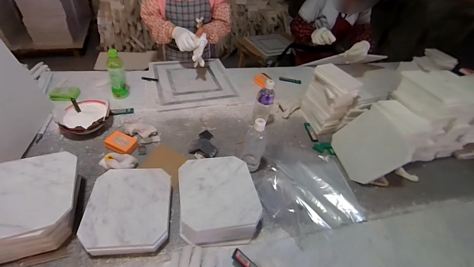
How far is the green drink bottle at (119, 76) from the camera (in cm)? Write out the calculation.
Endpoints: (111, 48), (122, 99)
True size ~ 20.8 cm
Size in the image = sqrt((122 - 111)**2 + (99 - 48)**2) = 52 px
Focal length ~ 220 px
Distance from the camera = focal length * true size / size in the image = 220 * 20.8 / 52 = 88.0 cm
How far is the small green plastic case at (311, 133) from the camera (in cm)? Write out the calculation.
Endpoints: (305, 122), (316, 142)
True size ~ 9.2 cm
Size in the image = sqrt((316 - 305)**2 + (142 - 122)**2) = 23 px
Distance from the camera = focal length * true size / size in the image = 220 * 9.2 / 23 = 88.0 cm
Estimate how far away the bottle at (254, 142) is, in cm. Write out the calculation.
Endpoints: (262, 118), (249, 172)
True size ~ 17.2 cm
Size in the image = sqrt((262 - 249)**2 + (172 - 118)**2) = 56 px
Distance from the camera = focal length * true size / size in the image = 220 * 17.2 / 56 = 67.6 cm
